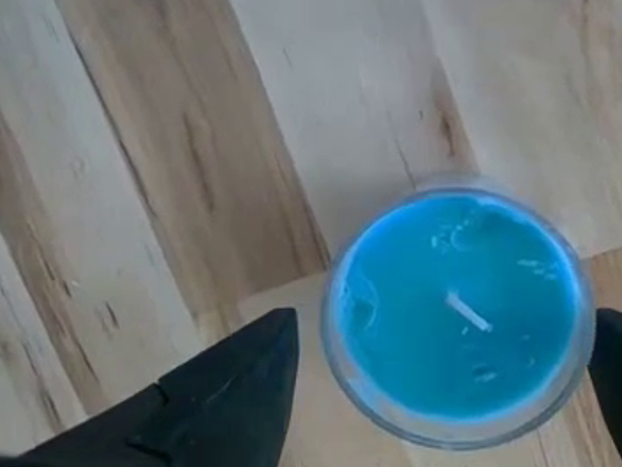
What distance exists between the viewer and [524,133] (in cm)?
13.5

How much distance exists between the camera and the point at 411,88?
14.0 cm

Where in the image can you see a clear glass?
(459, 314)

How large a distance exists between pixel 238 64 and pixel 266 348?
3.46 inches

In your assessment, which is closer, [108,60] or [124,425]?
[124,425]

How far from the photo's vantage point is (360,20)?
0.140 meters

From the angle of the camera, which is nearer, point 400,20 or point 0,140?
point 400,20

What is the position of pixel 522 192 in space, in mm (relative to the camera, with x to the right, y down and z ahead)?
(53, -10, 138)

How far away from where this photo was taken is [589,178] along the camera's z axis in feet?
0.436

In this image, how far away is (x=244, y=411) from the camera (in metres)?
0.079

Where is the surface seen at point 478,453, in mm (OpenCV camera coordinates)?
(47, 62, 154)

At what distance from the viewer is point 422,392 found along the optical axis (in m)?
0.113

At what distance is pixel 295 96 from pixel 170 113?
3.4 cm

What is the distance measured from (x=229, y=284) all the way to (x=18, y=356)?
0.234 ft

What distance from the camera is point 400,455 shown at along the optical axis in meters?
0.160

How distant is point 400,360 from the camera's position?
0.374 ft

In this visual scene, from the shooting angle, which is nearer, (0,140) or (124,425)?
(124,425)

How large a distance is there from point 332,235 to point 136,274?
0.058m
